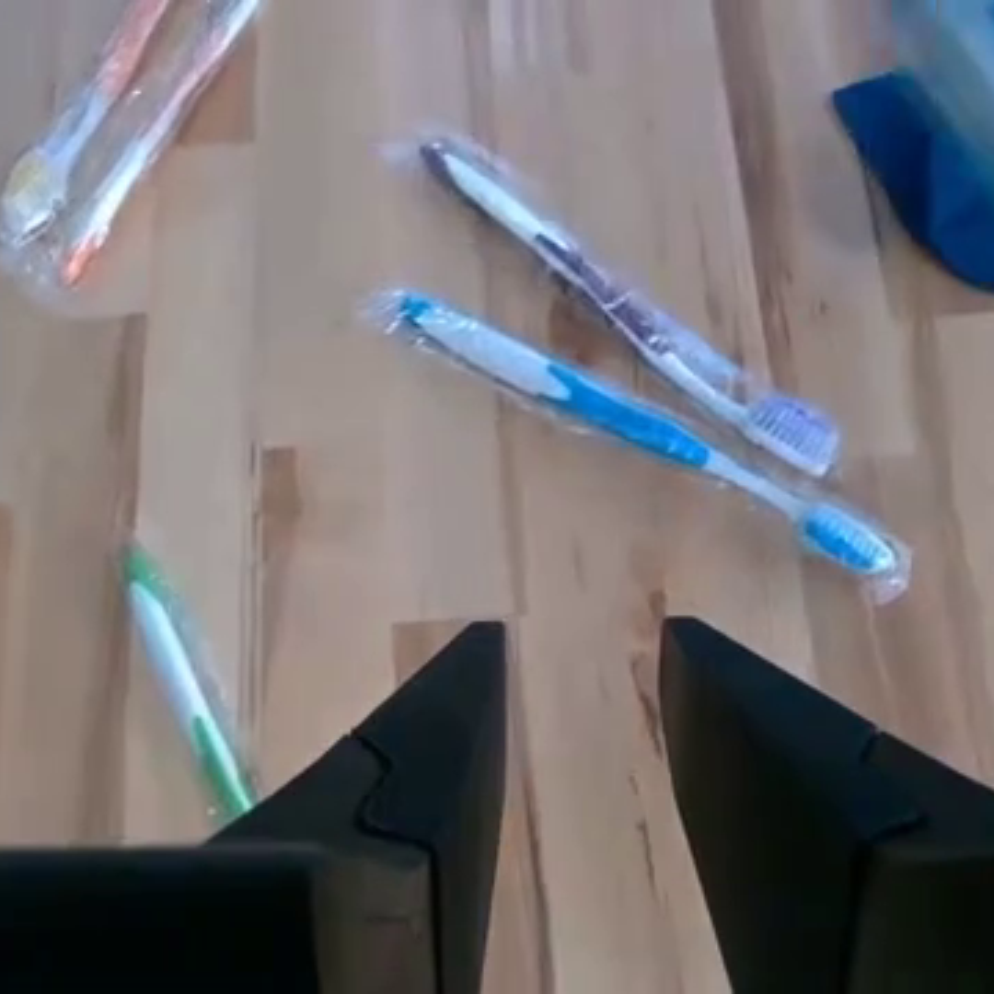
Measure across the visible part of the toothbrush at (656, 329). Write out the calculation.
True size ≈ 18.7 cm
Opposite edges: (420, 148), (832, 464)
Size in pixels = √((832 - 420)² + (464 - 148)²) = 519 px
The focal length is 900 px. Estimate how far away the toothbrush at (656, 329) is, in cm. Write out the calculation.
Distance from the camera = focal length × true size / size in pixels = 900 × 18.7 / 519 = 32.4 cm
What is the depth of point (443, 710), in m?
0.08
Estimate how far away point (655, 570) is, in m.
0.29
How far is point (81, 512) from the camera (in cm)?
30.6
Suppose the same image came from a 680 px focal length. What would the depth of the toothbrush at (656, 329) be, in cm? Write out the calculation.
Distance from the camera = focal length × true size / size in pixels = 680 × 18.7 / 519 = 24.5 cm
